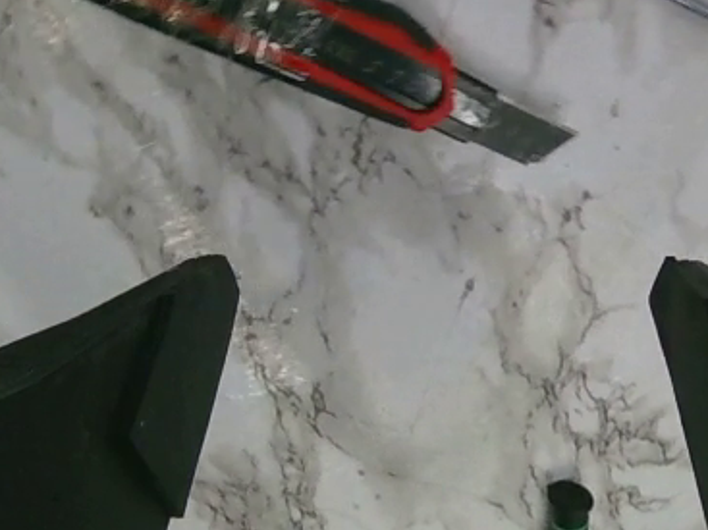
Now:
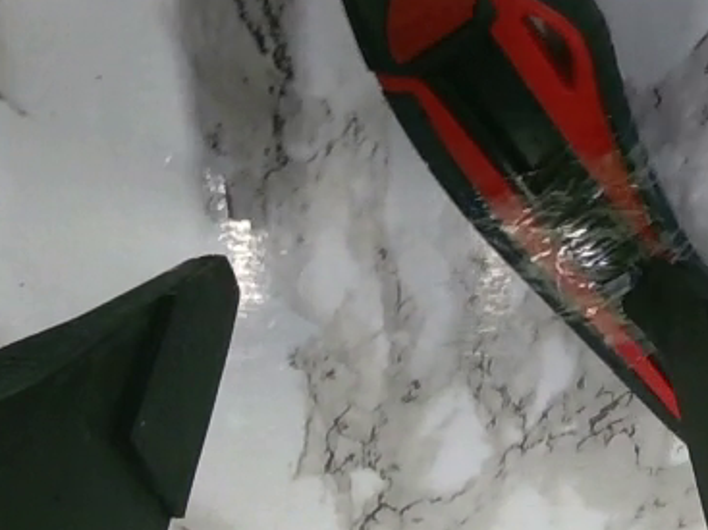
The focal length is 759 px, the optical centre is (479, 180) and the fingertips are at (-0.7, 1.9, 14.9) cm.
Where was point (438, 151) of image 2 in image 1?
out of view
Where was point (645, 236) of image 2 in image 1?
out of view
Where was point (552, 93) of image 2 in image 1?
out of view
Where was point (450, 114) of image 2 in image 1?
out of view
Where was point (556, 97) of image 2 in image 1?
out of view
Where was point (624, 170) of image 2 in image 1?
out of view
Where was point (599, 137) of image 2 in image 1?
out of view
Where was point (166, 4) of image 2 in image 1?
out of view
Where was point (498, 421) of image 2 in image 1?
[283, 195]
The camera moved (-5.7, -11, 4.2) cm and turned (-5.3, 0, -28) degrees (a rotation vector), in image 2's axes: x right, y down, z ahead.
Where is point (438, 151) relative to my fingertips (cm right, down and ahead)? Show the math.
Same point in image 1: out of view, so can't triangulate
Depth by eye ≈ 13.7 cm
Right of the camera = (x − centre x) × depth ÷ focal length = (438 − 479) × 13.7 ÷ 759 = -0.7 cm
Down from the camera = (y − centre y) × depth ÷ focal length = (151 − 180) × 13.7 ÷ 759 = -0.5 cm
From the fingertips = (right, down, depth) − fingertips = (-0.7, -0.5, 13.7) − (-0.7, 1.9, 14.9) = (0.0, -2.4, -1.2) cm
Would the fingertips close on that exact spot? no
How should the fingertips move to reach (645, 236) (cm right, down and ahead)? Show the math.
Same point in image 1: out of view, so can't triangulate
Depth by eye ≈ 14.7 cm
Right of the camera = (x − centre x) × depth ÷ focal length = (645 − 479) × 14.7 ÷ 759 = 3.2 cm
Down from the camera = (y − centre y) × depth ÷ focal length = (236 − 180) × 14.7 ÷ 759 = 1.1 cm
From the fingertips = (right, down, depth) − fingertips = (3.2, 1.1, 14.7) − (-0.7, 1.9, 14.9) = (3.9, -0.8, -0.2) cm
Would the fingertips close on that exact spot? maybe
